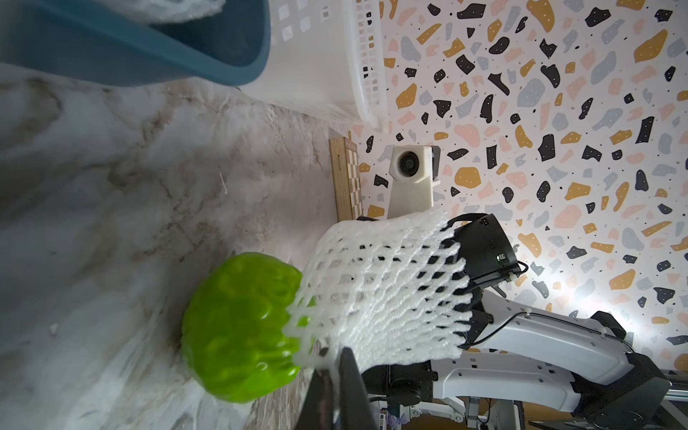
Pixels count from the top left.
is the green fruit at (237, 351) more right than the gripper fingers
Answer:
No
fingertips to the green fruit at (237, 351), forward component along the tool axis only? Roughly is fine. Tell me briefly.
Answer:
1 cm ahead.
